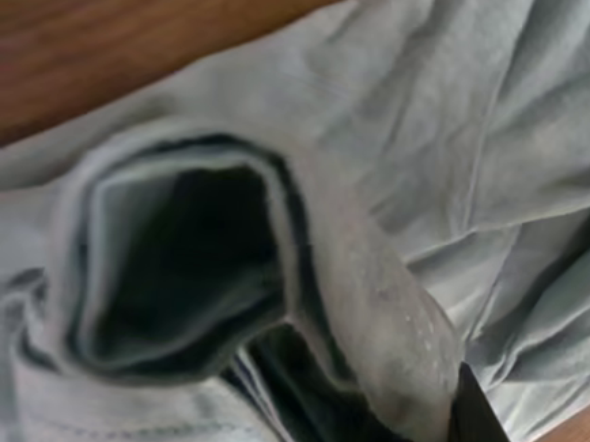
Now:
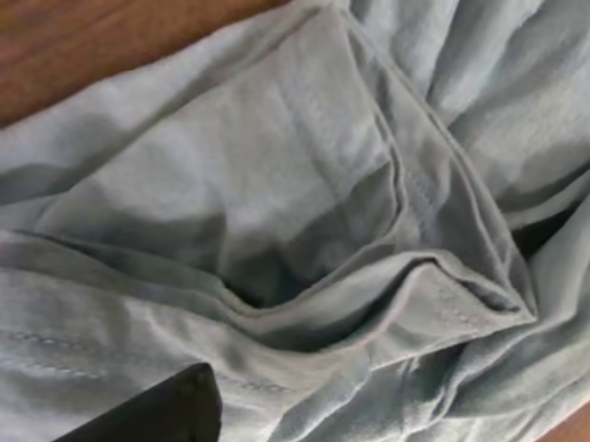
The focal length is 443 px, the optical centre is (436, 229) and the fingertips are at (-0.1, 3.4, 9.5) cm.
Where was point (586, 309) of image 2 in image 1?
out of view
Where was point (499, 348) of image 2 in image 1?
[561, 321]
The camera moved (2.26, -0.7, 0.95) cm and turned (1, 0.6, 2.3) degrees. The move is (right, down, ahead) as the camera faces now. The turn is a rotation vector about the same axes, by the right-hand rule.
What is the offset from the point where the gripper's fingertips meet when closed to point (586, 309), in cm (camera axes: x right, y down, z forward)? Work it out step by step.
Match in image 1: out of view, so can't triangulate
Depth by eye ≈ 13.9 cm
Right of the camera = (x − centre x) × depth ÷ focal length = (586 − 436) × 13.9 ÷ 443 = 4.7 cm
Down from the camera = (y − centre y) × depth ÷ focal length = (309 − 229) × 13.9 ÷ 443 = 2.5 cm
From the fingertips = (right, down, depth) − fingertips = (4.7, 2.5, 13.9) − (-0.1, 3.4, 9.5) = (4.8, -0.9, 4.4) cm
Between the fingers? no
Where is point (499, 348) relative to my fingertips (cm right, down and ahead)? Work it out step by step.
Match in image 1: (561, 321)
Lens distortion: small
Without the rotation = (561, 321) rotated by (-1, -0.6, -2.3) degrees = (560, 324)
Disparity in x = 560 − 499 = 61 px
Pixels from centre = 560 − 436 = 124 px
Depth = (focal length × move right − pixels from centre × move ahead) ÷ disparity = (443 × 2.26 − 124 × 0.95) ÷ 61 = (1001.18 − 117.8) ÷ 61 = 883.38 ÷ 61 = 14.5 cm
Right of the camera = (x − centre x) × depth ÷ focal length = (499 − 436) × 14.5 ÷ 443 = 2.1 cm
Down from the camera = (y − centre y) × depth ÷ focal length = (348 − 229) × 14.5 ÷ 443 = 3.9 cm
From the fingertips = (right, down, depth) − fingertips = (2.1, 3.9, 14.5) − (-0.1, 3.4, 9.5) = (2.2, 0.5, 5.0) cm
Between the fingers? no
